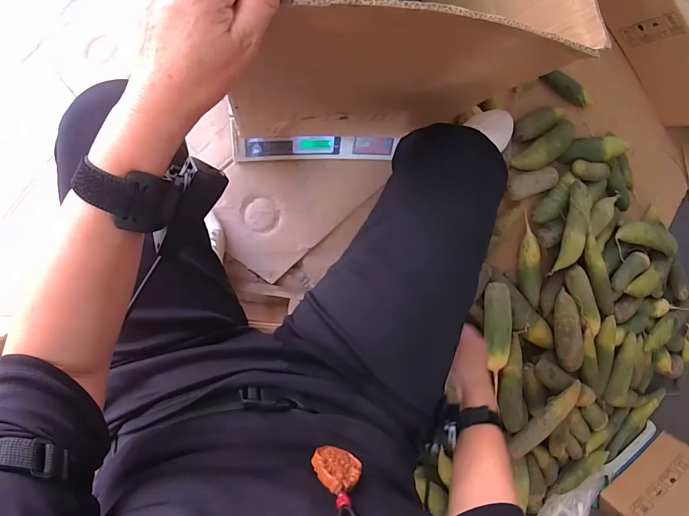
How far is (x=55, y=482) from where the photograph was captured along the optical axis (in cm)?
14.3

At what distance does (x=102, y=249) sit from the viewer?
20.4 centimetres

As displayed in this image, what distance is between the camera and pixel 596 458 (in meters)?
0.926

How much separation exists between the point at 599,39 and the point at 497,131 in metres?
0.472

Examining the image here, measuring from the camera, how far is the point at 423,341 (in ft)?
1.248

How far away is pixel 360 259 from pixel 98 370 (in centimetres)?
27.3

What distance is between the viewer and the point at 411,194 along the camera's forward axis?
0.410 metres

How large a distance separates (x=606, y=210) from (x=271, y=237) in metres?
0.795

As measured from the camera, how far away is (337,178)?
0.823 meters

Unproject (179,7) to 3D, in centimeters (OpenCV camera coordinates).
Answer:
(-7.8, -13.3, 16.9)

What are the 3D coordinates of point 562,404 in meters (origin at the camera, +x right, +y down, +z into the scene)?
(0.483, 0.294, 0.748)

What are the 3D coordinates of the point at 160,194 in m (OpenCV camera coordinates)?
(-0.109, -0.041, 0.225)

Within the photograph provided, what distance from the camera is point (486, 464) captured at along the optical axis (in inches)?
15.84

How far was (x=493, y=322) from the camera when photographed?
0.781 m

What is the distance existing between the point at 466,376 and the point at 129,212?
45.8cm

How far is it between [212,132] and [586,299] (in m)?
0.875

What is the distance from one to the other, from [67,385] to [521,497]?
36.65 inches

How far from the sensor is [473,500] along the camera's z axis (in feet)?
1.191
